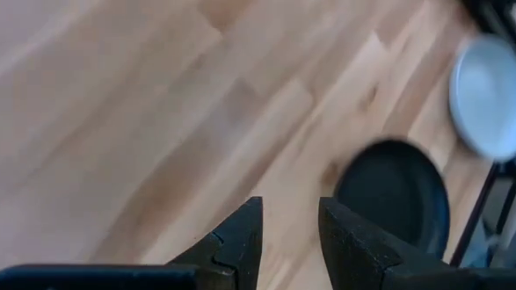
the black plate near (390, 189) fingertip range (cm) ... 30.7
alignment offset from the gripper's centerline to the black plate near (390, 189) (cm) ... right by 15.1; down by 10.9
